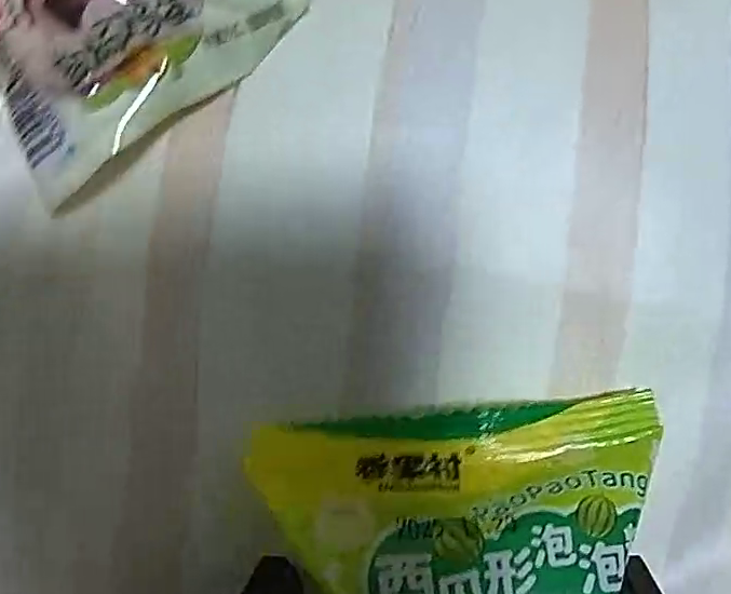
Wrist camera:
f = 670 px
distance camera to pixel 717,25 ... 11.2 centimetres
line length pixel 660,232 to pixel 164,267 ... 8.5 centimetres
camera-to-pixel 660,232 distance ... 10.8 centimetres
